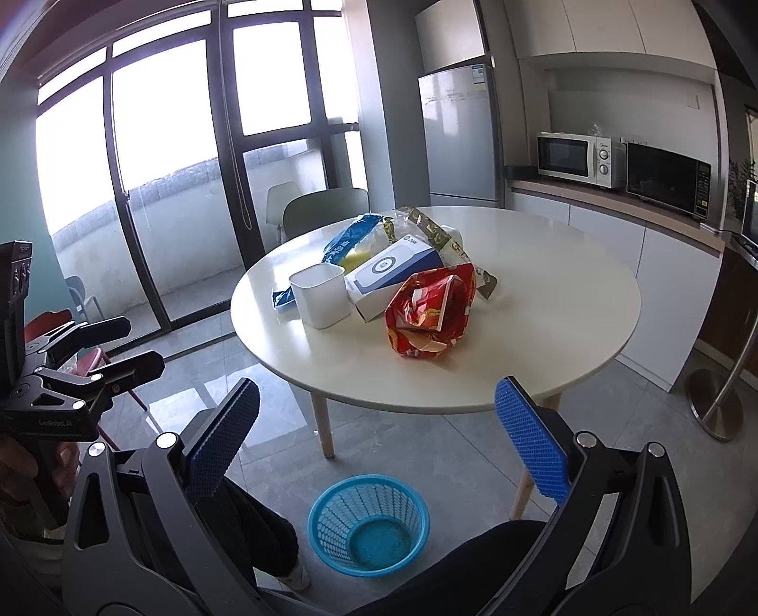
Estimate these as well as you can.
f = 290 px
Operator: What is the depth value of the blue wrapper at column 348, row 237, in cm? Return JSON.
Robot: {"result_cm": 43.9}
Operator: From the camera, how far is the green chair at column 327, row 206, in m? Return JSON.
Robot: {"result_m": 1.410}
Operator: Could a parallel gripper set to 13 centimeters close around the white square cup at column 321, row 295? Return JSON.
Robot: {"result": true}
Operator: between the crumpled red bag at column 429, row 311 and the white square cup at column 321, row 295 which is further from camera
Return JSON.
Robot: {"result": "white square cup"}
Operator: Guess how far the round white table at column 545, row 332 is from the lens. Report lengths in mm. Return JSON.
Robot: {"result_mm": 277}
